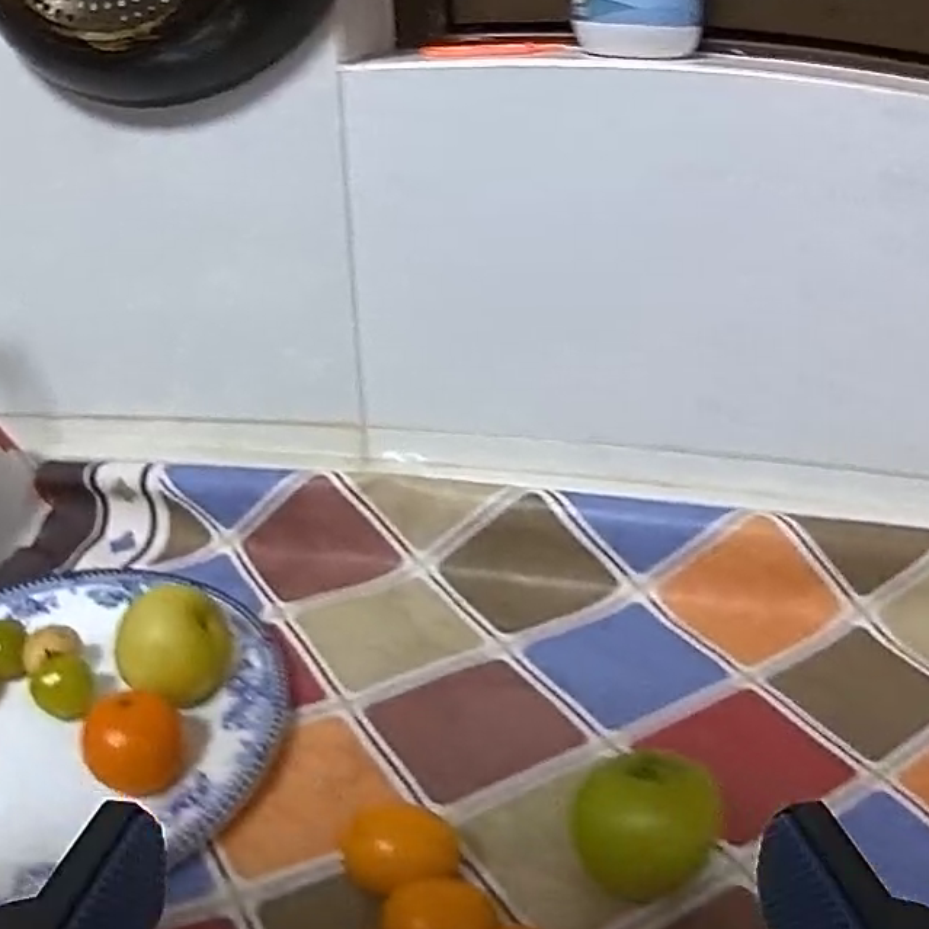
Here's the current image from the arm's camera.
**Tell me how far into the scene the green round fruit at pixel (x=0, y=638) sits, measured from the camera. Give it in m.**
0.374 m.

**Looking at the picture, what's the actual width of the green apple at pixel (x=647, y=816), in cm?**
4.7 cm.

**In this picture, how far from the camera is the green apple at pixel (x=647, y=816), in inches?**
10.3 in.

